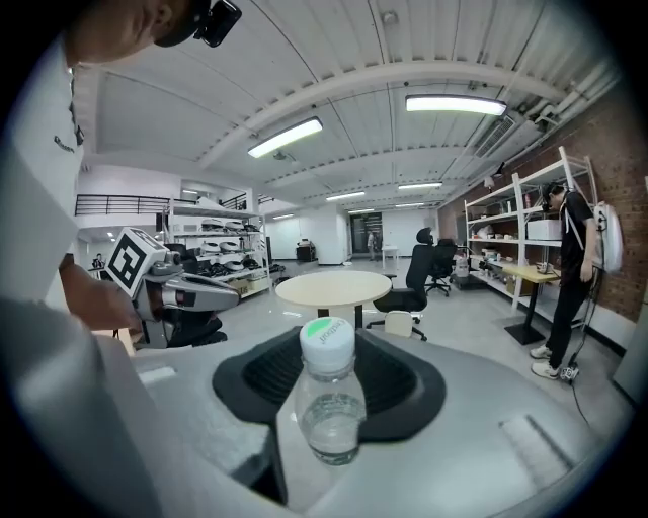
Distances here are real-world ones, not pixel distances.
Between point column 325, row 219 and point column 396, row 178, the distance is 270 cm.
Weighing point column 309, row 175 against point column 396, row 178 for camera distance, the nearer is point column 309, row 175.
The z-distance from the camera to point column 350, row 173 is 340 cm.
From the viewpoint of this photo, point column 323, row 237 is 558 cm away.
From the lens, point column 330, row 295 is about 93 cm away.
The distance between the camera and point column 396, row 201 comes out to 515 cm.
